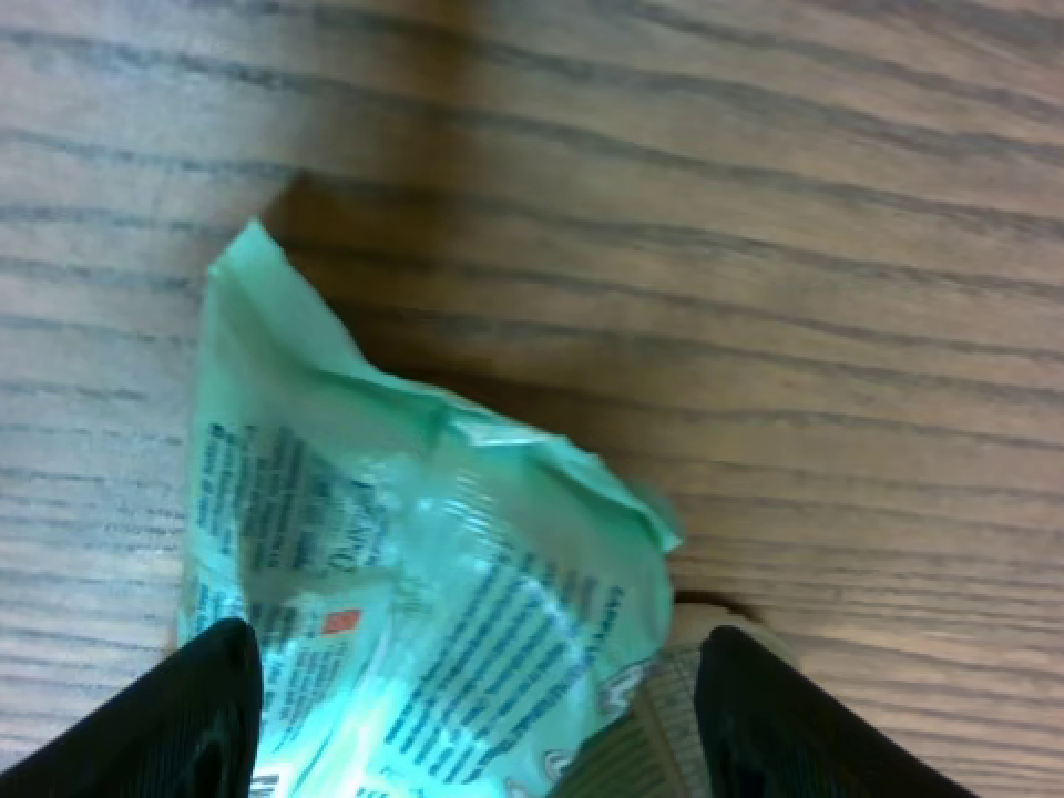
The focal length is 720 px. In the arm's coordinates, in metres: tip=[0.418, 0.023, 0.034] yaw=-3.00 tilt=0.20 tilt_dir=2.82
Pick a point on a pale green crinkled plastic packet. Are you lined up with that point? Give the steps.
Pale green crinkled plastic packet: at (431, 550)
Going straight down, the gripper lands at: (474, 614)
Gap right in the picture ≈ -0.005 m
Gap up in the picture ≈ 0.008 m
Picture right, in the arm's axes = (cos(yaw), sin(yaw)) = (cos(-3.00), sin(-3.00)) = (-0.990, -0.141)
Picture up, in the arm's axes = (-sin(yaw), cos(yaw)) = (0.141, -0.990)
Move = gap right × picture right + gap up × picture up = -0.005 × (-0.990, -0.141) + 0.008 × (0.141, -0.990) = (0.006, -0.007) m
Goal = tip + move = (0.418, 0.023) + (0.006, -0.007) = (0.424, 0.016) m
Distance to move = √(0.006² + (-0.007)²) = 0.009 m
Lined up (within 0.02 m)? 0.009 < 0.02, so yes
